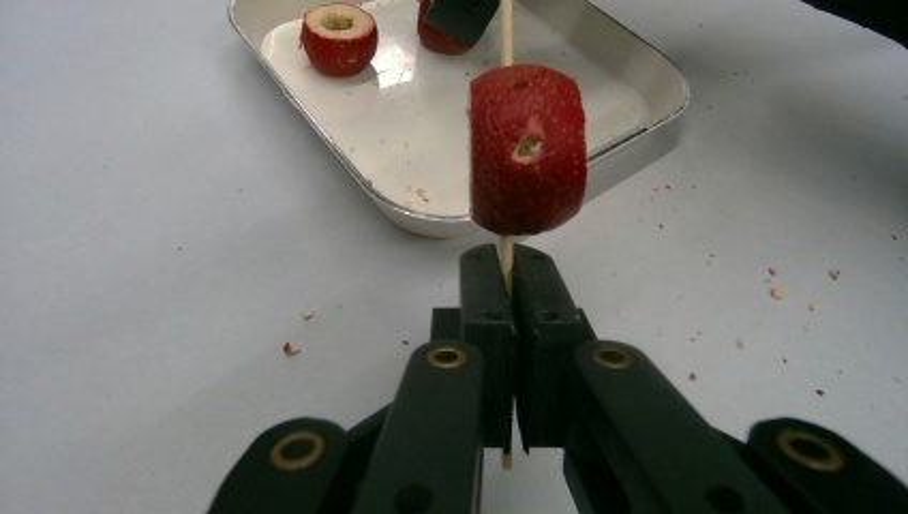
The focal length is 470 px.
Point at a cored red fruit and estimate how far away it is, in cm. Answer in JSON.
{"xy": [527, 121], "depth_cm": 6.8}
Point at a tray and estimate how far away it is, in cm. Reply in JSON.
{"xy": [386, 114], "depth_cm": 18.0}
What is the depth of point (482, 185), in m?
0.07
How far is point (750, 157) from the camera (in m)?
0.20
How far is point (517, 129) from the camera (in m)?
0.07
